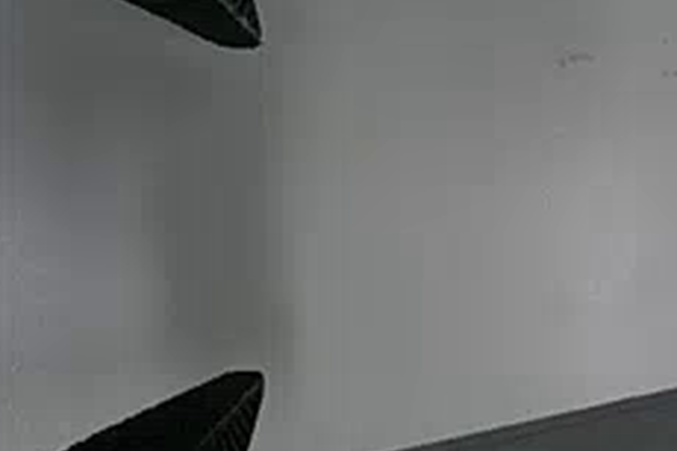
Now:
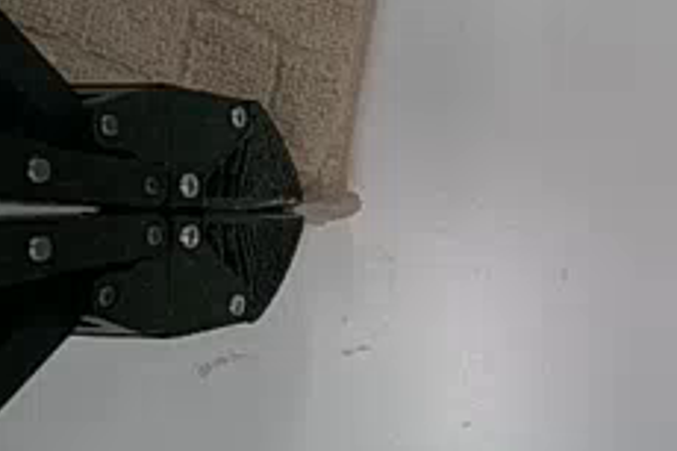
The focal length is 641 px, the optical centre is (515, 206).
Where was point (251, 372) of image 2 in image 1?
[595, 74]
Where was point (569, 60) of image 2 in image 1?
out of view
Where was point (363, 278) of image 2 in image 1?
out of view
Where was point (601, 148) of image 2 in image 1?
out of view
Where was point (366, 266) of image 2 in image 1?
out of view
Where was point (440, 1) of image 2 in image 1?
out of view
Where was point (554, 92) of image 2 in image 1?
out of view
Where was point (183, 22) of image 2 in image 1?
out of view
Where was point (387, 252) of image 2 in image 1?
out of view
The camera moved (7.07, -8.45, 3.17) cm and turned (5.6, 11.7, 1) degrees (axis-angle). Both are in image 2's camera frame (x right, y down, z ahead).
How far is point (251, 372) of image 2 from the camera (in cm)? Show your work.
In image 1: (595, 74)
Lens distortion: small
Corrected for the turn = (595, 74) rotated by (-5.6, -11.7, -1) degrees = (462, 139)
Disparity in y = 139 − 372 = -233 px
Pixels from centre = 139 − 206 = -67 px
Depth = (focal length × move down − pixels from centre × move ahead) ÷ disparity = (641 × (-8.45) − (-67) × 3.17) ÷ (-233) = (-5416.45 − (-212.39)) ÷ (-233) = -5204.06 ÷ (-233) = 22.3 cm
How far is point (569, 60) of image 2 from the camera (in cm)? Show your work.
In image 1: out of view, so can't triangulate
Depth by eye ≈ 31.9 cm
